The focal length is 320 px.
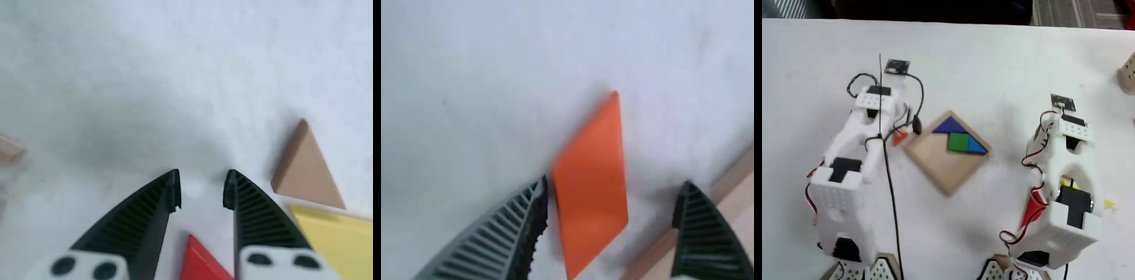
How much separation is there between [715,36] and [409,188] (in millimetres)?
119

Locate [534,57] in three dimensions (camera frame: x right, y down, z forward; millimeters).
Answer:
(-11, -27, 103)

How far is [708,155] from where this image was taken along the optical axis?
4.47 inches

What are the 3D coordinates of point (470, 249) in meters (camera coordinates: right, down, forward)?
(-0.028, 0.031, 0.091)

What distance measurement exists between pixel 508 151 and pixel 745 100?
0.083 metres

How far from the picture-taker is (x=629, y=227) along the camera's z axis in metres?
0.123

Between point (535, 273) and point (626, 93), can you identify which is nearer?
point (626, 93)

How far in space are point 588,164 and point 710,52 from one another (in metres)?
0.054

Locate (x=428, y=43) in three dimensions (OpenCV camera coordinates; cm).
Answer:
(-4.5, -3.1, 10.1)

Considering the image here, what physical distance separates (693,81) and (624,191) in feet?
0.145

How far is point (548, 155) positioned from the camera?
11.4 cm

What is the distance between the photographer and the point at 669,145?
0.368 feet

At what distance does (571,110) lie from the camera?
108mm

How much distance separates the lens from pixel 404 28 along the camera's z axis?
100 millimetres

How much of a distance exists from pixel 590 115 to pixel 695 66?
3.8 centimetres

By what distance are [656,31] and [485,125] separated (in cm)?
6.5

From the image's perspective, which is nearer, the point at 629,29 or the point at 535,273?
the point at 629,29

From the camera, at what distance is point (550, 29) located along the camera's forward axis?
10.0cm

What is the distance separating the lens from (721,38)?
0.101 m

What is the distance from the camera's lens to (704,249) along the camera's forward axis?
89mm
